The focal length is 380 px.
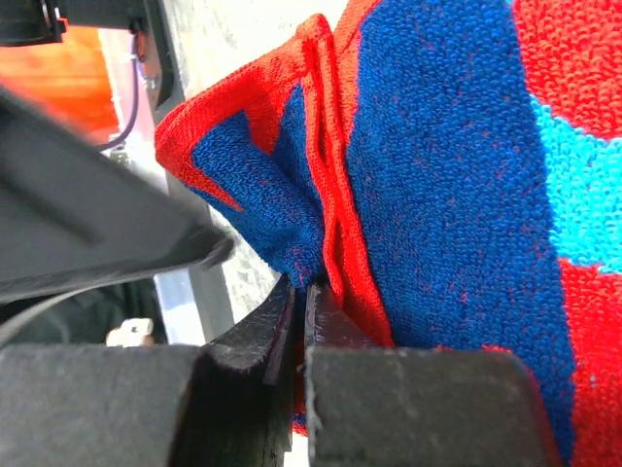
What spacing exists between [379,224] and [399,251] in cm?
1.0

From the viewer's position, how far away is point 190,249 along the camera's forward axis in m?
0.108

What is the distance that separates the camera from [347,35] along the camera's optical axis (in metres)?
0.103

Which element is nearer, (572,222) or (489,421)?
(489,421)

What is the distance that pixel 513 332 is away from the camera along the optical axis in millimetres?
82

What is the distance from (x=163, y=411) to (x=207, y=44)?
0.799ft

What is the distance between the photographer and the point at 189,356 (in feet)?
0.110

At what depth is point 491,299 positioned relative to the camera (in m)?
0.084

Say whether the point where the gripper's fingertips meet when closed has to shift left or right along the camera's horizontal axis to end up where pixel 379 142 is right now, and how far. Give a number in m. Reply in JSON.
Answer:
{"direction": "right", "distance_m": 0.021}

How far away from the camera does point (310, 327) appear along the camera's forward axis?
0.089 m

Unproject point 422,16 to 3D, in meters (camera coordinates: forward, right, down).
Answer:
(0.081, 0.022, -0.046)

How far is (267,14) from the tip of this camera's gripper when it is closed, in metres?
0.110

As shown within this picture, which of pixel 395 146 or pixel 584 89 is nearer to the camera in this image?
pixel 584 89

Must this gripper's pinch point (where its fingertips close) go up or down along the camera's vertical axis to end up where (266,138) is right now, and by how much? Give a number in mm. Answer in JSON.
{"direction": "up", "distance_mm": 49}

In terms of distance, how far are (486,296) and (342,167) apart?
0.177 ft

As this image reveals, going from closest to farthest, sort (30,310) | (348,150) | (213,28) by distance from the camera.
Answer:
1. (348,150)
2. (30,310)
3. (213,28)

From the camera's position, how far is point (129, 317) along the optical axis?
2.973 ft

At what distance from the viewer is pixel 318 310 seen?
10.0 centimetres

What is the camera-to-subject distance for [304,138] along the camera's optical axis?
4.70 inches

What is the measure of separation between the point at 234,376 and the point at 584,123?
0.067 meters

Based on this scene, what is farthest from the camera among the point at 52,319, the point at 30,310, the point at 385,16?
the point at 52,319

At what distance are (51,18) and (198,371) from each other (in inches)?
15.69

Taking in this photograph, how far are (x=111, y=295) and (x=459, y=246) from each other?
3.147ft

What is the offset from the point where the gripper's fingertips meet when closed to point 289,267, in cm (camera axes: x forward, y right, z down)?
(-2.0, -0.5, -0.6)

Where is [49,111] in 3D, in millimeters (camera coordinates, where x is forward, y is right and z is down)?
(96, -69, -31)

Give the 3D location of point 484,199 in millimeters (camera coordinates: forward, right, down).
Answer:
(80, 35, -7)

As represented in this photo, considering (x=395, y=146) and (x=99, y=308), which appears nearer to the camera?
(x=395, y=146)
